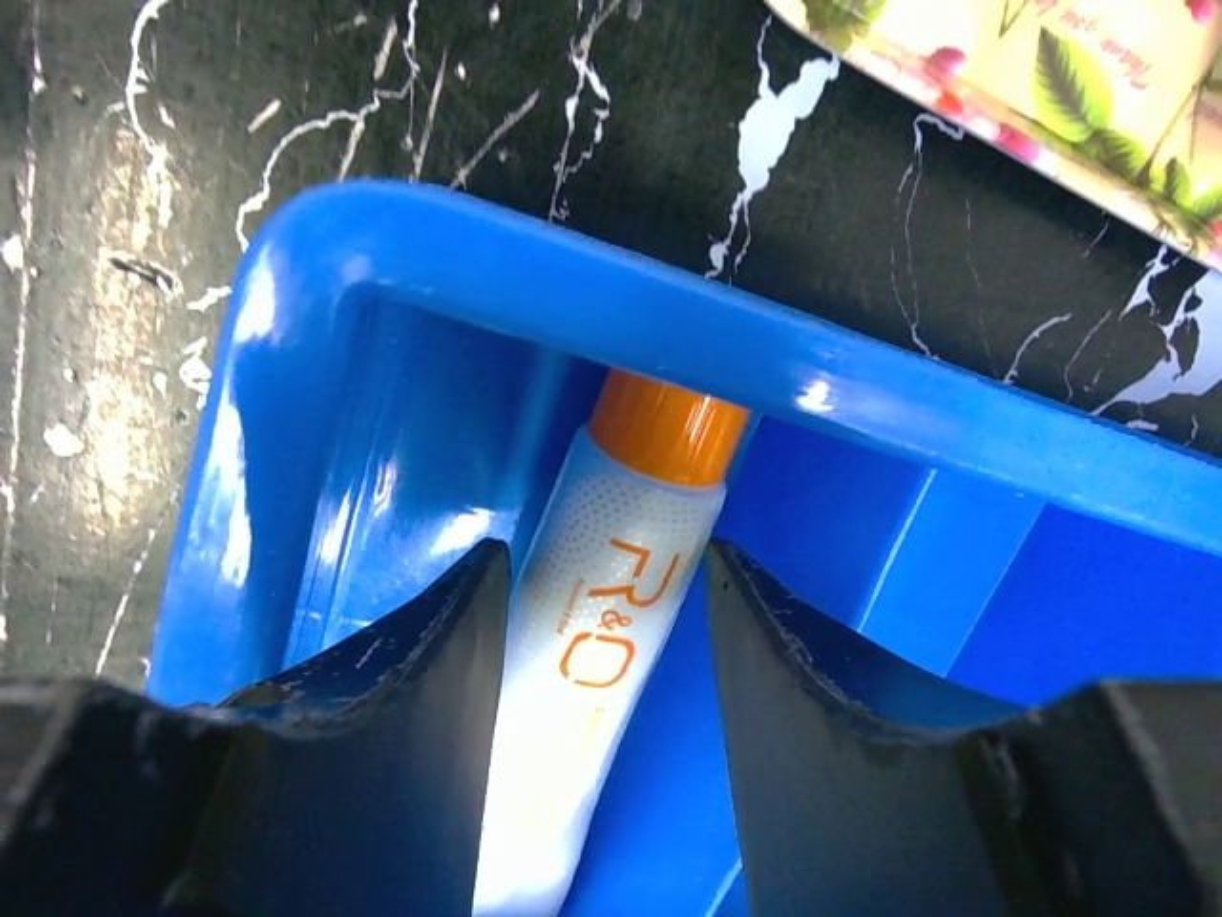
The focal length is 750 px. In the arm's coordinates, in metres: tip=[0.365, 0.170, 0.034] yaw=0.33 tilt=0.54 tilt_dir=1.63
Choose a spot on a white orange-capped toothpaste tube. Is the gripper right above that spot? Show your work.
White orange-capped toothpaste tube: pixel (638, 495)
Spot straight below the gripper: (605, 550)
Offset right in the image ≈ 0.007 m
Offset up in the image ≈ 0.011 m
Image right, in the arm's axes = (cos(yaw), sin(yaw)) = (cos(0.33), sin(0.33)) = (0.946, 0.324)
Image up, in the arm's axes = (-sin(yaw), cos(yaw)) = (-0.324, 0.946)
Move = offset right × image right + offset up × image up = 0.007 × (0.946, 0.324) + 0.011 × (-0.324, 0.946) = (0.003, 0.013) m
Goal = tip + move = (0.365, 0.170) + (0.003, 0.013) = (0.368, 0.183) m
Length of the move = √(0.003² + 0.013²) = 0.013 m
Lined up (within 0.02 m)? 0.013 < 0.02, so yes
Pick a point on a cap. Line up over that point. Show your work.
Cap: pixel (673, 434)
Spot straight below the gripper: (605, 550)
Offset right in the image ≈ 0.014 m
Offset up in the image ≈ 0.024 m
Image right, in the arm's axes = (cos(yaw), sin(yaw)) = (cos(0.33), sin(0.33)) = (0.946, 0.324)
Image up, in the arm's axes = (-sin(yaw), cos(yaw)) = (-0.324, 0.946)
Move = offset right × image right + offset up × image up = 0.014 × (0.946, 0.324) + 0.024 × (-0.324, 0.946) = (0.005, 0.027) m
Goal = tip + move = (0.365, 0.170) + (0.005, 0.027) = (0.370, 0.197) m
Length of the move = √(0.005² + 0.027²) = 0.027 m
Lined up already (within 0.02 m)? 0.027 ≥ 0.02, so no
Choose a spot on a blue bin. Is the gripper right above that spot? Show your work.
Blue bin: pixel (422, 335)
Spot straight below the gripper: (605, 550)
Offset right in the image ≈ -0.034 m
Offset up in the image ≈ 0.043 m
Image right, in the arm's axes = (cos(yaw), sin(yaw)) = (cos(0.33), sin(0.33)) = (0.946, 0.324)
Image up, in the arm's axes = (-sin(yaw), cos(yaw)) = (-0.324, 0.946)
Move = offset right × image right + offset up × image up = -0.034 × (0.946, 0.324) + 0.043 × (-0.324, 0.946) = (-0.046, 0.030) m
Goal = tip + move = (0.365, 0.170) + (-0.046, 0.030) = (0.319, 0.200) m
Length of the move = √((-0.046)² + 0.030²) = 0.055 m
Lined up (within 0.02 m)? 0.055 ≥ 0.02, so no
